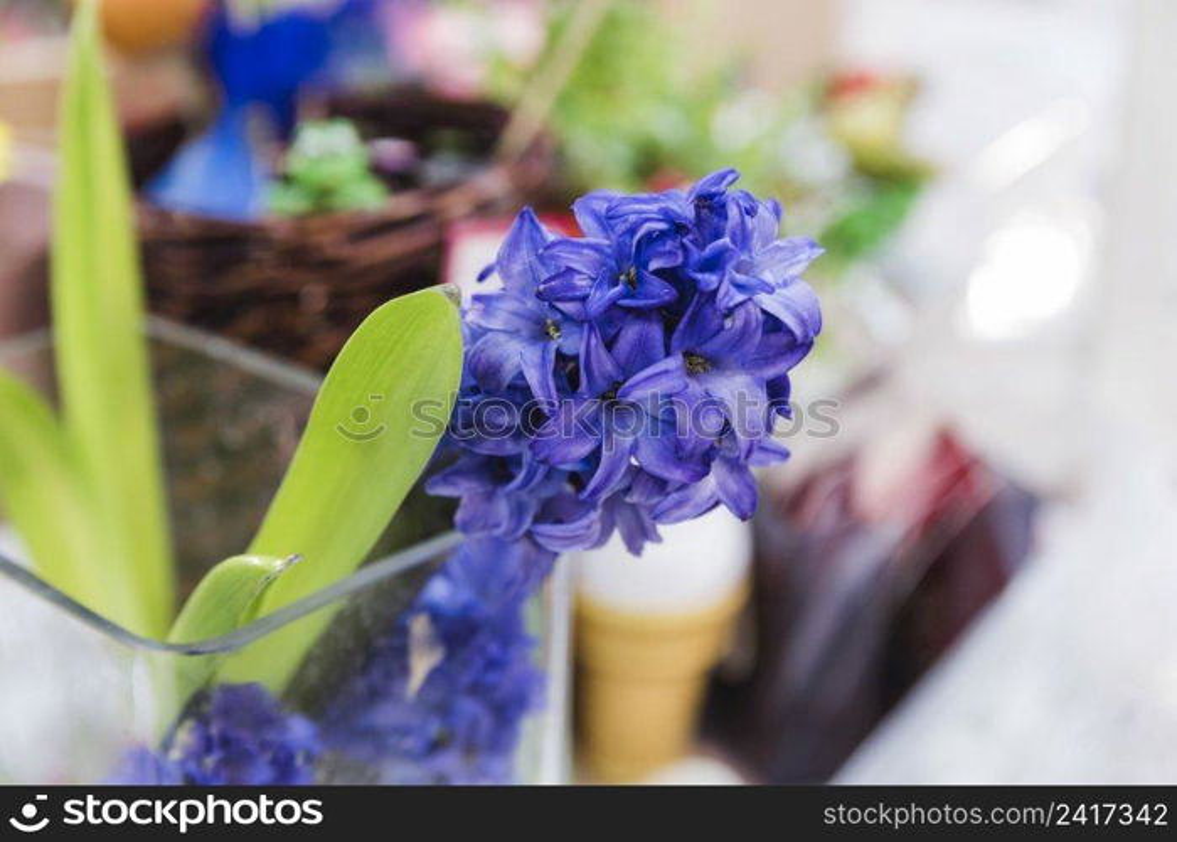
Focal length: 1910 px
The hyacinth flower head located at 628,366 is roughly 0.084 m across.
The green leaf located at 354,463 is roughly 0.031 m across.
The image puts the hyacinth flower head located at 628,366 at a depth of 0.456 m.
